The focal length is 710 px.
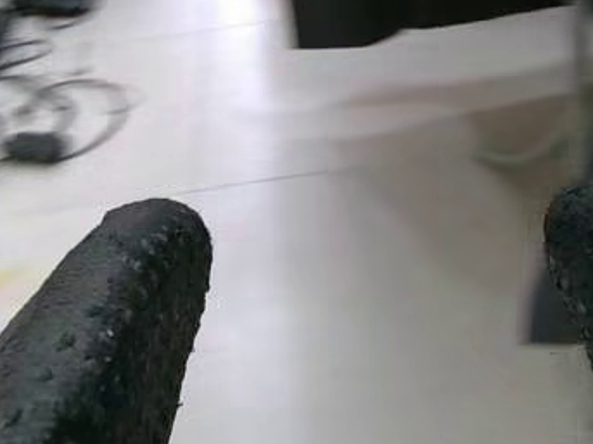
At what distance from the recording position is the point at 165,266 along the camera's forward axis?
0.278 ft

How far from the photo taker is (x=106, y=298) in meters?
0.072

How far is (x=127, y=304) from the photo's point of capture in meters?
0.074

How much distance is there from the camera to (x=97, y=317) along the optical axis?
70 mm

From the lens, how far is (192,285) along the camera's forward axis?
0.099 meters
